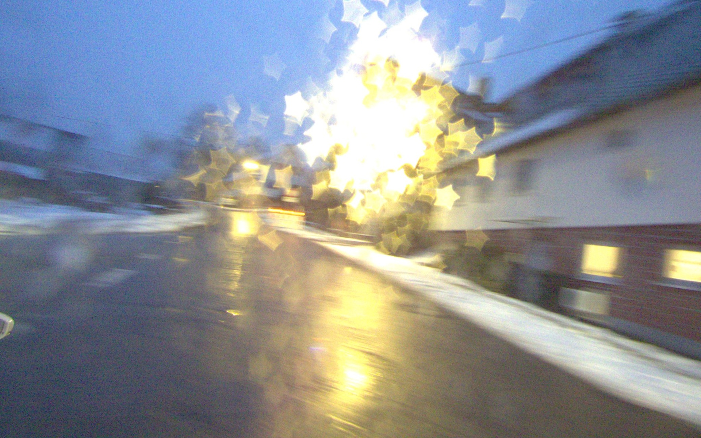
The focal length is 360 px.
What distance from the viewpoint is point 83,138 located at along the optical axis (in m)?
49.6

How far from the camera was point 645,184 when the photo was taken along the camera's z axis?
742 centimetres

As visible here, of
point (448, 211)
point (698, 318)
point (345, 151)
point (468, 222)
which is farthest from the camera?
point (345, 151)

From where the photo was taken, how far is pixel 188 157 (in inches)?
993

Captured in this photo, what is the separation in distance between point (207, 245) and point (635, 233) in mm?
11610

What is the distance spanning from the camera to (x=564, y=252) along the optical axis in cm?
932

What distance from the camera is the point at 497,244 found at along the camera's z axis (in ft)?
35.2

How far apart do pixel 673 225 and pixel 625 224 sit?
36.1 inches

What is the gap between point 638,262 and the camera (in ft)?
24.4

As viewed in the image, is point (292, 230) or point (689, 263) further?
point (292, 230)

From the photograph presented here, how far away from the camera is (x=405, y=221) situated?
1628 cm

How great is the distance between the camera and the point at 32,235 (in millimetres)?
10124

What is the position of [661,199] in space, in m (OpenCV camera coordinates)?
(6.09, -0.57, 7.09)

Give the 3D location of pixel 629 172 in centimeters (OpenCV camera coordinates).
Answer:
(601, -117, 781)

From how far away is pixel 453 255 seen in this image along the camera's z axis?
1166 centimetres

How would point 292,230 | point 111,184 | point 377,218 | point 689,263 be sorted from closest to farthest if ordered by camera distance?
point 689,263 < point 377,218 < point 292,230 < point 111,184

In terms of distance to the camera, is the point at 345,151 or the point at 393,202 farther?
the point at 345,151

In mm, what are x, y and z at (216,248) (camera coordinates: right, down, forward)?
(-4378, 610, 11635)

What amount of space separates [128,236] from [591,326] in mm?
13924

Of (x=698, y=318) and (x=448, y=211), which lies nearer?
(x=698, y=318)

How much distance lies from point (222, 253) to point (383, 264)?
5404 millimetres

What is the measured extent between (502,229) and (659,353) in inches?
251

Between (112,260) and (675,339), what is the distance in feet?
36.7
